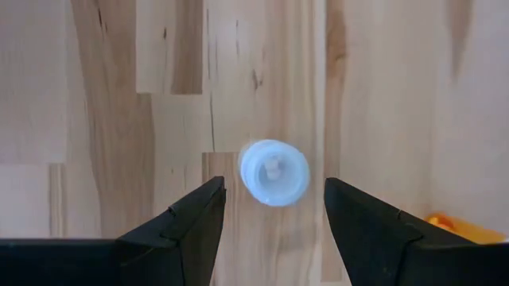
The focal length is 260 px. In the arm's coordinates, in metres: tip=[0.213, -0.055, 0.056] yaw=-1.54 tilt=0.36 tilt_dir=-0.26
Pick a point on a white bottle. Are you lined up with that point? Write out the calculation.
White bottle: at (273, 163)
Where the gripper would land: (260, 171)
Error right in the picture ≈ 0.010 m
Error up in the picture ≈ 0.006 m
Picture right, in the arm's axes = (cos(yaw), sin(yaw)) = (cos(-1.54), sin(-1.54)) = (0.031, -1.000)
Picture up, in the arm's axes = (-sin(yaw), cos(yaw)) = (1.000, 0.031)
Move = error right · picture right + error up · picture up = 0.010 · (0.031, -1.000) + 0.006 · (1.000, 0.031) = (0.006, -0.010) m
Goal = tip + move = (0.213, -0.055) + (0.006, -0.010) = (0.219, -0.065) m
Distance to move = √(0.006² + (-0.010)²) = 0.012 m
Lined up (within 0.02 m)? 0.012 < 0.02, so yes
